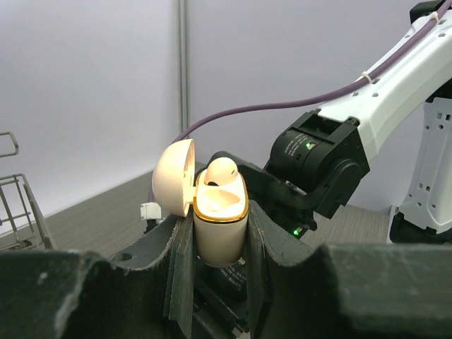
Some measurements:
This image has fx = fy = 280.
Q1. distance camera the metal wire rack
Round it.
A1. Approximately 61 cm.

